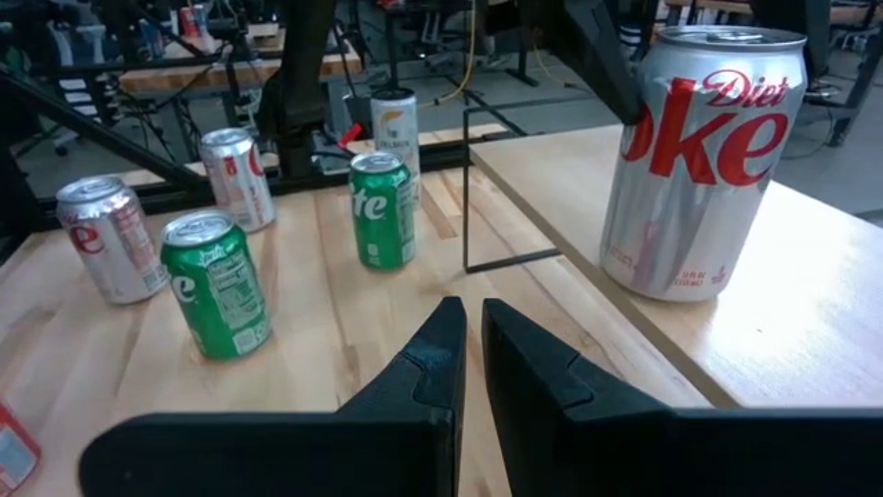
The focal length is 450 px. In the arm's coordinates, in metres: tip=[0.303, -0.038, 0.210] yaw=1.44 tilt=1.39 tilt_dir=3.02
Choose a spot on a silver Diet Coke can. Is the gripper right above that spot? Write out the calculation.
Silver Diet Coke can: pixel (697, 158)
Spot straight below the gripper: below the picture
Offset right in the picture ≈ 0.097 m
Offset up in the picture ≈ 0.096 m
Picture right, in the arm's axes = (cos(yaw), sin(yaw)) = (cos(1.44), sin(1.44)) = (0.130, 0.991)
Picture up, in the arm's axes = (-sin(yaw), cos(yaw)) = (-0.991, 0.130)
Move = offset right · picture right + offset up · picture up = 0.097 · (0.130, 0.991) + 0.096 · (-0.991, 0.130) = (-0.083, 0.109) m
New position = tip + move = (0.303, -0.038) + (-0.083, 0.109) = (0.220, 0.071) m
Distance to move = √((-0.083)² + 0.109²) = 0.137 m
Lined up (within 0.02 m)? 0.137 ≥ 0.02, so no
